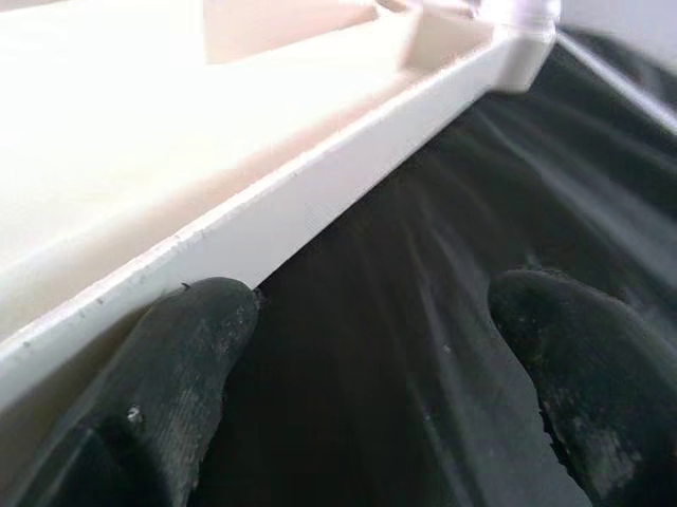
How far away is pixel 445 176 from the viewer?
19.5 cm

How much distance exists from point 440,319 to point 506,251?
0.154 ft

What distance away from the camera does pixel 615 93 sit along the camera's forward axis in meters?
0.262

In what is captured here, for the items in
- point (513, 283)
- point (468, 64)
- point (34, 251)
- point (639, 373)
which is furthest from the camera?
point (468, 64)

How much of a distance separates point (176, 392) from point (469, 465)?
77 millimetres

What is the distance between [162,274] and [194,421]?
2.9cm

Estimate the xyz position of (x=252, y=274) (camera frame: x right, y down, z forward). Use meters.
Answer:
(-0.023, 0.007, 0.114)

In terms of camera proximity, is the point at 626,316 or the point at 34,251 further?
the point at 34,251

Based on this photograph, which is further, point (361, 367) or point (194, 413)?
point (361, 367)

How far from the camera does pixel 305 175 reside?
111 mm

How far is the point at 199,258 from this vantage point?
9.0 cm

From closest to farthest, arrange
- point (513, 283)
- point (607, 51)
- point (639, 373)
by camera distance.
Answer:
point (639, 373) → point (513, 283) → point (607, 51)

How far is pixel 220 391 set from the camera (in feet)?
0.254

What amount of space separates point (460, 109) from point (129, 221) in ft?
0.547

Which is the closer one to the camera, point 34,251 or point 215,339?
point 215,339

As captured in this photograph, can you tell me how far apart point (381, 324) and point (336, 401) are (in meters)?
0.030

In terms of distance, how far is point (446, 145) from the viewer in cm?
21.1

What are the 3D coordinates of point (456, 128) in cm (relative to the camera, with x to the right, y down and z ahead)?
(6.1, -6.2, 22.2)

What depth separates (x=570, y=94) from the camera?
0.849 feet

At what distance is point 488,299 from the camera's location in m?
0.101

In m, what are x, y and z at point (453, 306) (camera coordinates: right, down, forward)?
(0.038, 0.020, 0.141)

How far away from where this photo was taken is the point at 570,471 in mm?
102
